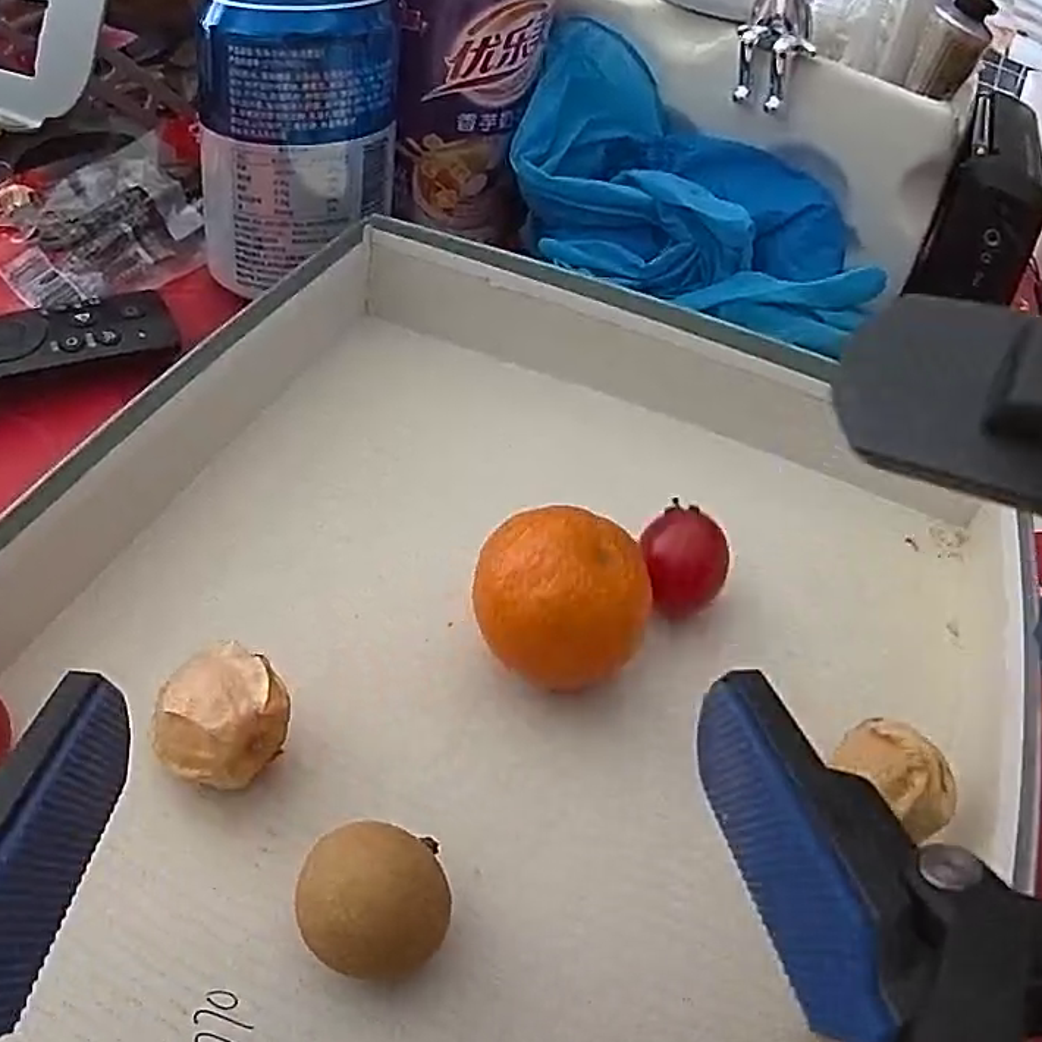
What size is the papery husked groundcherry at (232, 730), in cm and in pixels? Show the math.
Real size: about 2.4 cm
Endpoints: (174, 672), (268, 765)
Apparent size = sqrt((268 - 174)^2 + (765 - 672)^2) = 132 px
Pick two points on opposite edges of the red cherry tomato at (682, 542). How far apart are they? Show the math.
Real size: about 2.6 cm
Endpoints: (672, 503), (700, 612)
Apparent size = sqrt((700 - 672)^2 + (612 - 503)^2) = 113 px
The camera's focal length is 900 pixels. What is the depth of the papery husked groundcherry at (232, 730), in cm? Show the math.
Depth = focal length * real size / apparent size = 900 * 2.4 / 132 = 16.4 cm
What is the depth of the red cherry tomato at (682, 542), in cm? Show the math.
Depth = focal length * real size / apparent size = 900 * 2.6 / 113 = 20.7 cm
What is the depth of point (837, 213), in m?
0.276
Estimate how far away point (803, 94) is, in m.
0.266
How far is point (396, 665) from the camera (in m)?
0.187
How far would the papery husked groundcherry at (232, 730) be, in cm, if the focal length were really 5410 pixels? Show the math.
Depth = focal length * real size / apparent size = 5410 * 2.4 / 132 = 98.4 cm
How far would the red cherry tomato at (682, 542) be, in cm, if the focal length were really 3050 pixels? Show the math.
Depth = focal length * real size / apparent size = 3050 * 2.6 / 113 = 70.2 cm
